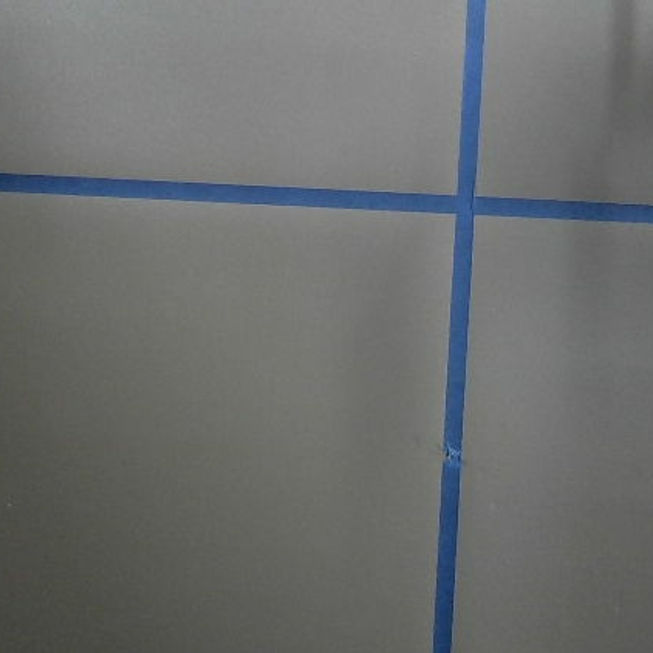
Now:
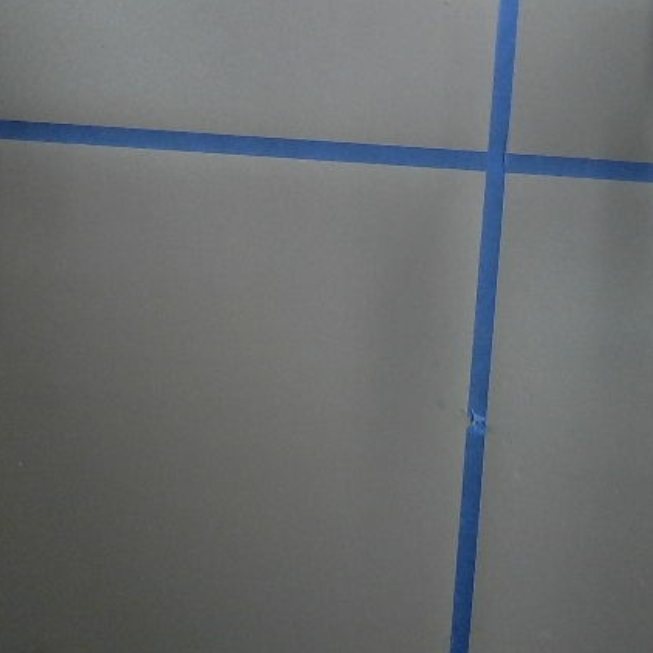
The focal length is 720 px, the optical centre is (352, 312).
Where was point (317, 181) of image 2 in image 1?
[294, 226]
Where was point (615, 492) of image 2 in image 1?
[588, 522]
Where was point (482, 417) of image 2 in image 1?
[457, 451]
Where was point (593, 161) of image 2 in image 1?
[558, 202]
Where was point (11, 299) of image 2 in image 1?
out of view
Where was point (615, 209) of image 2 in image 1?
[580, 248]
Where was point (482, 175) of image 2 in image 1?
[452, 218]
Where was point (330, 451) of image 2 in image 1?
[310, 487]
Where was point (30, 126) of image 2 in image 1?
[15, 178]
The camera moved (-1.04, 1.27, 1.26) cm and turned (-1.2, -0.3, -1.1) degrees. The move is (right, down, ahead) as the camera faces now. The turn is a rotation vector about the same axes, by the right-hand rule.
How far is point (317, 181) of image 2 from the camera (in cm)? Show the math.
Same point in image 1: (294, 226)
Lens distortion: small
Without the rotation = (294, 226) rotated by (1.2, 0.3, 1.1) degrees = (299, 210)
Parallax in y = 210 − 181 = 29 px
Pixels from centre = 210 − 312 = -102 px
Depth = (focal length × move down − pixels from centre × move ahead) ÷ parallax = (720 × 1.27 − (-102) × 1.26) ÷ 29 = (914.4 − (-128.52)) ÷ 29 = 1042.92 ÷ 29 = 36.0 cm
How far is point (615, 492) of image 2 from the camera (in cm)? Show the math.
Same point in image 1: (588, 522)
Lens distortion: small
Without the rotation = (588, 522) rotated by (1.2, 0.3, 1.1) degrees = (587, 511)
Parallax in x = 587 − 615 = -28 px
Pixels from centre = 587 − 352 = 235 px
Depth = (focal length × move right − pixels from centre × move ahead) ÷ parallax = (720 × (-1.04) − 235 × 1.26) ÷ (-28) = (-748.8 − 296.1) ÷ (-28) = -1044.9 ÷ (-28) = 37.3 cm
